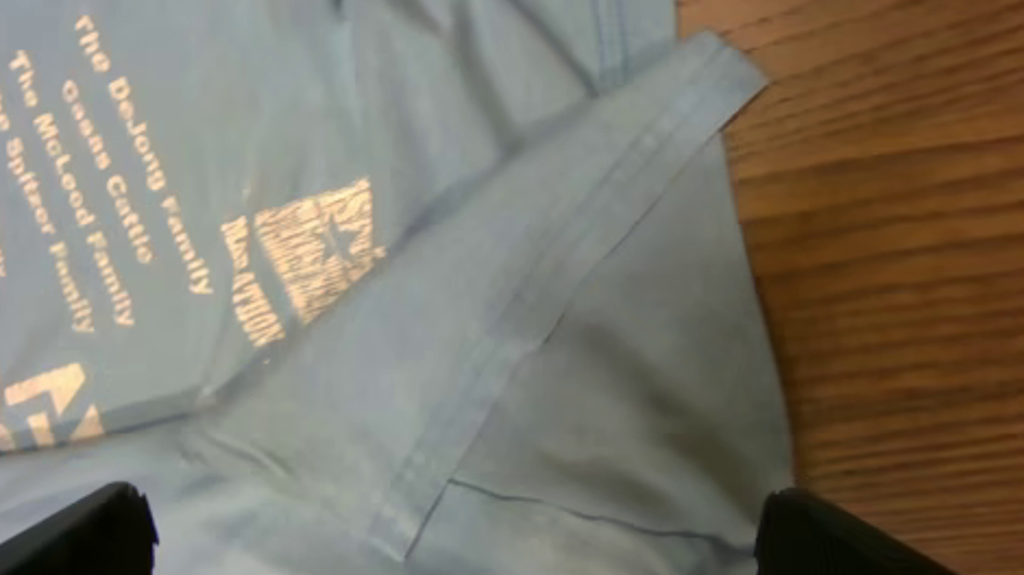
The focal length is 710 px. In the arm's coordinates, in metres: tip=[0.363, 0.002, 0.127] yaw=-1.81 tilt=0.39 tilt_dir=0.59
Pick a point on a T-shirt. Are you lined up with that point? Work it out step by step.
T-shirt: pixel (142, 92)
Where the gripper would land: (580, 305)
Error right in the image ≈ -0.164 m
Error up in the image ≈ 0.069 m
Image right, in the arm's axes = (cos(yaw), sin(yaw)) = (cos(-1.81), sin(-1.81)) = (-0.237, -0.972)
Image up, in the arm's axes = (-sin(yaw), cos(yaw)) = (0.972, -0.237)
Move = error right · image right + error up · image up = -0.164 · (-0.237, -0.972) + 0.069 · (0.972, -0.237) = (0.106, 0.143) m
New position = tip + move = (0.363, 0.002) + (0.106, 0.143) = (0.469, 0.145) m
Distance to move = √(0.106² + 0.143²) = 0.178 m
Lined up (within 0.02 m)? 0.178 ≥ 0.02, so no
